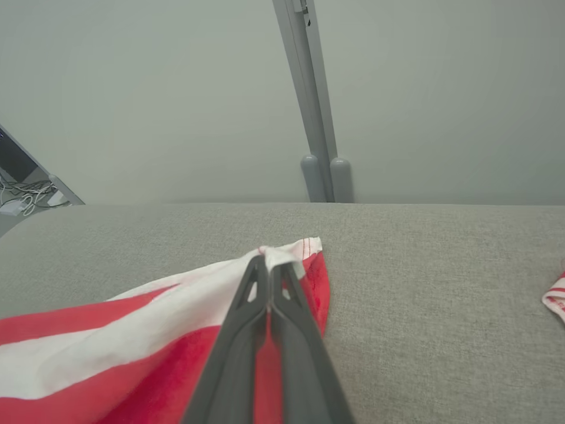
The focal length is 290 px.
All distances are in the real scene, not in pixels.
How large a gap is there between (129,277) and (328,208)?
0.237 meters

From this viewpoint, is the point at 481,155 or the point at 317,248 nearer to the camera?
the point at 317,248

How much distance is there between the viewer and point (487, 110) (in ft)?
1.520

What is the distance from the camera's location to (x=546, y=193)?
1.709ft

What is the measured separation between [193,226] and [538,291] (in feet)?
1.100

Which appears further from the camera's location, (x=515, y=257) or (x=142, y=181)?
(x=142, y=181)

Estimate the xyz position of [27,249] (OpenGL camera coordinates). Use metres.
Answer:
(-0.405, -0.059, -0.424)

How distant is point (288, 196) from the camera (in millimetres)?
754

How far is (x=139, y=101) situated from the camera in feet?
2.049

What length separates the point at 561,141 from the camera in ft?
1.497

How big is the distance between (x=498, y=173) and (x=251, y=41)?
1.588 feet

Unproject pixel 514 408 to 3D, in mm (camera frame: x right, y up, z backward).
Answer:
(131, -111, -157)

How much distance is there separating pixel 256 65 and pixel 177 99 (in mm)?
199

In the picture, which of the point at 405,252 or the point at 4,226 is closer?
the point at 405,252

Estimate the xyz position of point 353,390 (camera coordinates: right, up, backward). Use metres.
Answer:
(0.046, -0.115, -0.180)

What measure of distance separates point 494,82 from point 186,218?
47.1 cm

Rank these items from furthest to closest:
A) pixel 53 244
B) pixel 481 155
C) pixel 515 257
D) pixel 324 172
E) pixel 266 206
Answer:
pixel 324 172 → pixel 481 155 → pixel 53 244 → pixel 266 206 → pixel 515 257

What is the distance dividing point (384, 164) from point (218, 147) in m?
0.371

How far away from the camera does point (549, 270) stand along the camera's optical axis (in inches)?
8.52

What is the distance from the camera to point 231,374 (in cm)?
5.9

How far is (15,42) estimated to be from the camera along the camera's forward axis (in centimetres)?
60.2

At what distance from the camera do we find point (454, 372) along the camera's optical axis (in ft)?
0.583

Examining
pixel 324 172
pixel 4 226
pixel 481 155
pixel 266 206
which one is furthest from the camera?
pixel 4 226
